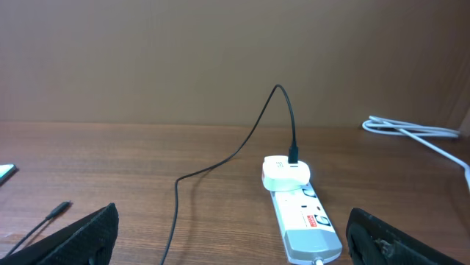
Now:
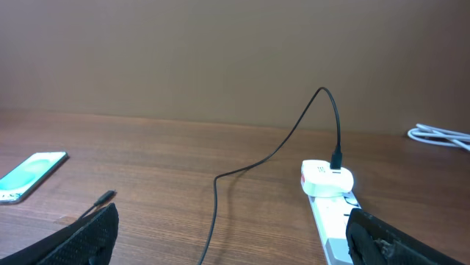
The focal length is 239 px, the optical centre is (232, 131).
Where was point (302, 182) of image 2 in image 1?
[263, 178]
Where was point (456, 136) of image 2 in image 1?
[402, 125]
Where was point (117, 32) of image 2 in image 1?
[69, 33]
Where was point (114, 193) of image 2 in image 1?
[69, 204]
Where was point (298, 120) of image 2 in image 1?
[262, 117]
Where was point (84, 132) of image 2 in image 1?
[37, 142]
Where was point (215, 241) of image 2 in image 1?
[177, 244]
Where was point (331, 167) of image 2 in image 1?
[289, 161]
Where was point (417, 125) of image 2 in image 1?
[370, 117]
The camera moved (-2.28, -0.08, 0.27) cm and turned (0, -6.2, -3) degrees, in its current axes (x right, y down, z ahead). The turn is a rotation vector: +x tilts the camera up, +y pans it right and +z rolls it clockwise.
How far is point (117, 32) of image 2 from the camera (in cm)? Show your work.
Match in image 1: (69, 33)
Lens distortion: small
Corrected for the turn = (69, 33) rotated by (0, 6.2, 3) degrees = (109, 32)
Parallax in x = 109 − 117 = -8 px, too small to triangulate
Depth by eye ≈ 59.4 cm
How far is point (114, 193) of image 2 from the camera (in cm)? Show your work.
Match in image 1: (69, 204)
Lens distortion: small
Corrected for the turn = (69, 204) rotated by (0, 6.2, 3) degrees = (101, 192)
Parallax in x = 101 − 114 = -13 px
Pixels from centre = 101 − 232 = -131 px
Depth = (focal length × move right − pixels from centre × move ahead) / parallax = (239 × (-2.28) − (-131) × 0.27) / (-13) = (-544.92 − (-35.37)) / (-13) = -509.55 / (-13) = 39.2 cm
